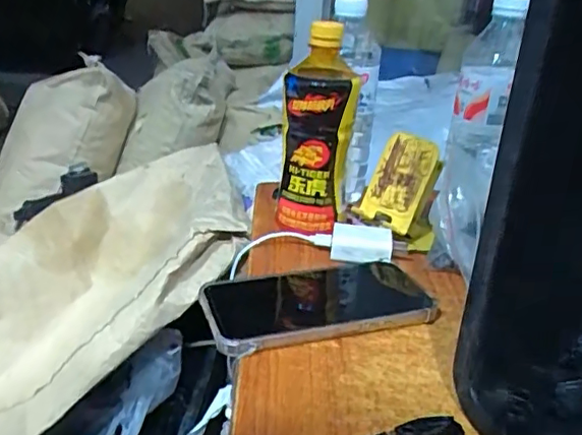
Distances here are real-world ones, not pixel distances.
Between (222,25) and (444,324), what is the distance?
5.566ft

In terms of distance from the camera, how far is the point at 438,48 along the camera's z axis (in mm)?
1860

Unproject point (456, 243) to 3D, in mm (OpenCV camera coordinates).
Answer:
(140, 22, 498)

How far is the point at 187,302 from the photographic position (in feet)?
2.27

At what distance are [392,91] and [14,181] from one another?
899 millimetres

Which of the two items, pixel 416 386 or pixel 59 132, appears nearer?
pixel 416 386

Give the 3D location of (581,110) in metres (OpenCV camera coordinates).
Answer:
(0.157, -0.058, 0.318)

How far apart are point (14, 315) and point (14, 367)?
0.207 ft

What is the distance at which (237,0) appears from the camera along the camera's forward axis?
1859mm

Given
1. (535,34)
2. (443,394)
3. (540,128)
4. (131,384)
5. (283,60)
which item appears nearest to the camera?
(535,34)

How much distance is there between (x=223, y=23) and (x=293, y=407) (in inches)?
68.91

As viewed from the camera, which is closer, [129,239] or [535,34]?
[535,34]

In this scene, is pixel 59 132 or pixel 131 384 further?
pixel 59 132

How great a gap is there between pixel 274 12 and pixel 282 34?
0.222 ft

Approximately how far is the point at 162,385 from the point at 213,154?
319 millimetres

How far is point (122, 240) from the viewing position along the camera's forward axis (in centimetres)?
81.0

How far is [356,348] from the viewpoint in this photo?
0.41 meters

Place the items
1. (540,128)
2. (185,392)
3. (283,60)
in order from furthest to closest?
(283,60), (185,392), (540,128)

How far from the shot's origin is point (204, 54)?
1867 millimetres

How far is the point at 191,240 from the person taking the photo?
27.03 inches

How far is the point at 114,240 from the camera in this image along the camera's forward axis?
0.81 m

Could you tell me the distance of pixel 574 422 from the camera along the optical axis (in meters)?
0.32

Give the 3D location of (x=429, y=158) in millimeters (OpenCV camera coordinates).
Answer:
(125, -54, 529)
